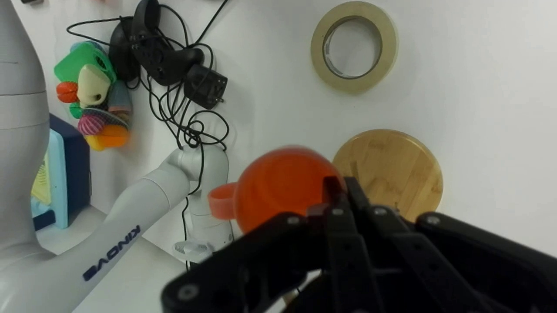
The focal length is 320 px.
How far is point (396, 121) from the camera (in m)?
0.445
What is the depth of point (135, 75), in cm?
61.0
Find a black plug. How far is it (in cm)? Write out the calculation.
Location: (204, 84)
Opposite edges: (185, 75), (222, 96)
Size in pixels = sqrt((222 - 185)^2 + (96 - 75)^2) = 43 px
True size: about 6.7 cm
Depth = focal length * true size / size in pixels = 320 * 6.7 / 43 = 49.9 cm
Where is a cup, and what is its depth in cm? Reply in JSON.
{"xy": [278, 187], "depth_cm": 17.5}
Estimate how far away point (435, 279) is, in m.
0.083
